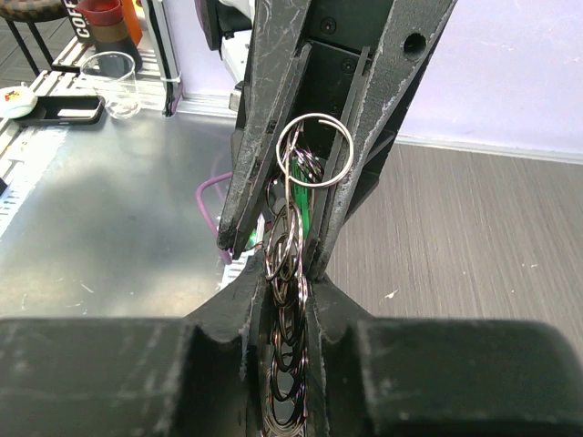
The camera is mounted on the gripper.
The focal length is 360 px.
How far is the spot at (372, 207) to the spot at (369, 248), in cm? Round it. 8cm.
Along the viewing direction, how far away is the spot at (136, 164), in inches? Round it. 24in.
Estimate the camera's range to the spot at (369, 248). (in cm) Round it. 55cm.
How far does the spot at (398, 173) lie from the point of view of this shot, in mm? 649mm.
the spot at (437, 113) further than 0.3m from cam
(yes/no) Yes.
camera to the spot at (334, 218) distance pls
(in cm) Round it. 11cm.
